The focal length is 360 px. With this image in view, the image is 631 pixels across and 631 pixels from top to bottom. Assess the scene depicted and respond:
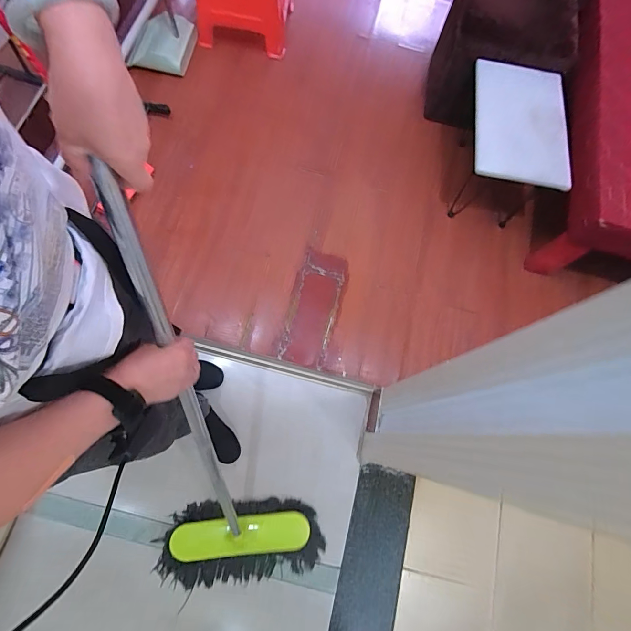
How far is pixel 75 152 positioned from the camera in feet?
0.98

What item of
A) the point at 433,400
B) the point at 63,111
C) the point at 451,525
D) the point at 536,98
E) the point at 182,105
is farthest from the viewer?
the point at 182,105

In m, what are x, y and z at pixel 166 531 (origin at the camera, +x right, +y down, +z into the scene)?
(-0.421, 0.610, 1.027)

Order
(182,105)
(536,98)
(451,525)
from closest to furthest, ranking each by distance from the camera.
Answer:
(451,525)
(536,98)
(182,105)

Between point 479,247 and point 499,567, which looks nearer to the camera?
point 499,567

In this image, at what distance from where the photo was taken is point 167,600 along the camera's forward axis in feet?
3.38

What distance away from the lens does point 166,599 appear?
1036 mm

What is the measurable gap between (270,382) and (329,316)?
0.31 m

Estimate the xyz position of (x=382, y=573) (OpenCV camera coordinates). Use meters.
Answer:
(0.189, 0.732, 1.035)

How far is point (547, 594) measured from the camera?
102.2 cm

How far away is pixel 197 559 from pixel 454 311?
1118 millimetres

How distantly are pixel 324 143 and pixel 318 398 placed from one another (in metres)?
1.16

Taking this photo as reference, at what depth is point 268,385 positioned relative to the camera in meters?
1.20

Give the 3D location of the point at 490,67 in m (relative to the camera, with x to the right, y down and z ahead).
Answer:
(0.666, -0.945, 1.387)

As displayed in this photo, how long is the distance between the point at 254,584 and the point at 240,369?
61.1 centimetres

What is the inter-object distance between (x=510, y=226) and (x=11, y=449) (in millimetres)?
1594

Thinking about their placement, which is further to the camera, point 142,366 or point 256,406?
point 256,406

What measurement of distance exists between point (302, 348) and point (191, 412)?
0.68 m

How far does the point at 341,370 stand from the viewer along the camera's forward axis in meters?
1.24

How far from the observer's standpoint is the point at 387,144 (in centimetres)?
164.9

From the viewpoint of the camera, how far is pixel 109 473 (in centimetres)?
104.7

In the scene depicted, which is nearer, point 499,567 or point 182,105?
point 499,567

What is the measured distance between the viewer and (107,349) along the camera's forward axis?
0.39 meters
